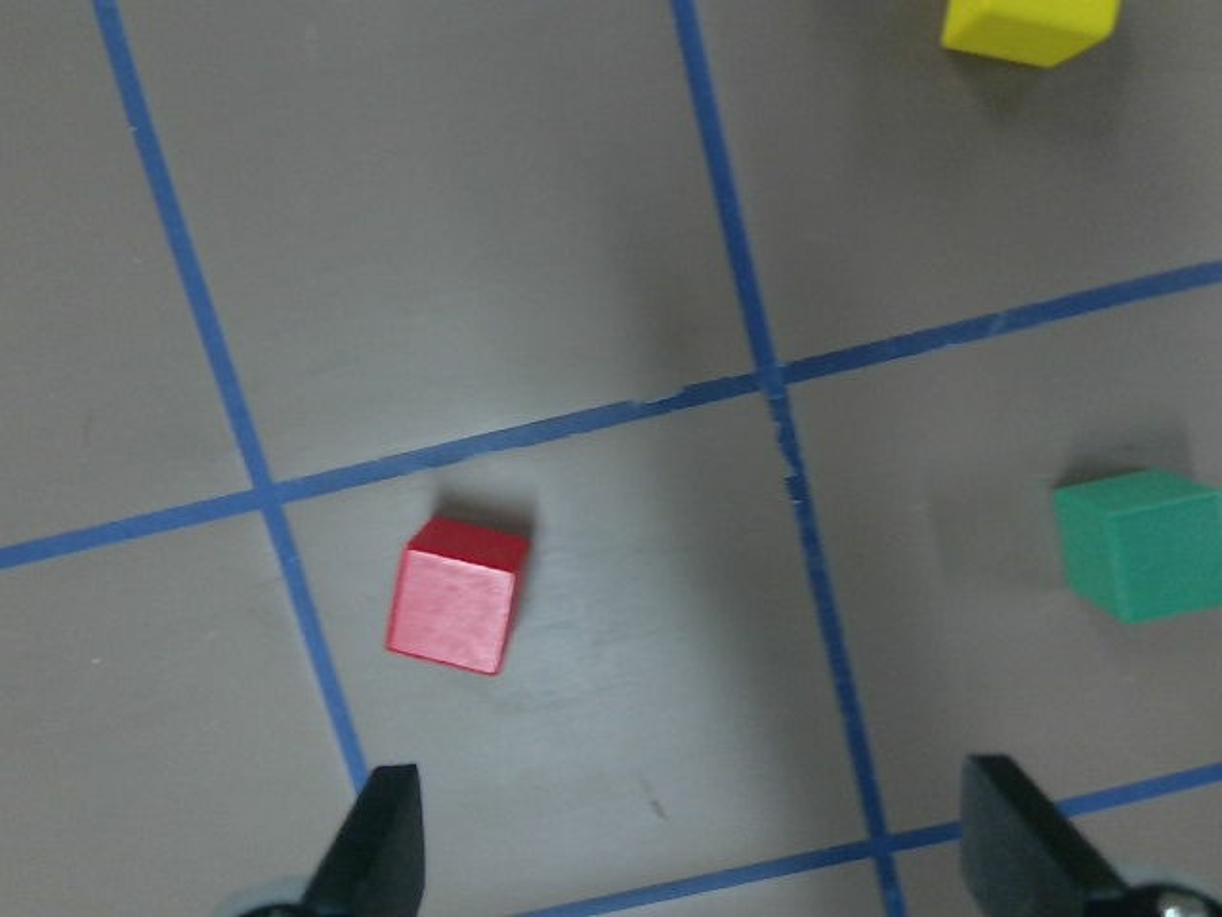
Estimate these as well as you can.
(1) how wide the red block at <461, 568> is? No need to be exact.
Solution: The red block at <461, 568>: about 48 millimeters.
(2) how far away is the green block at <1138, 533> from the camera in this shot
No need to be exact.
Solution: The depth is 360 millimeters.
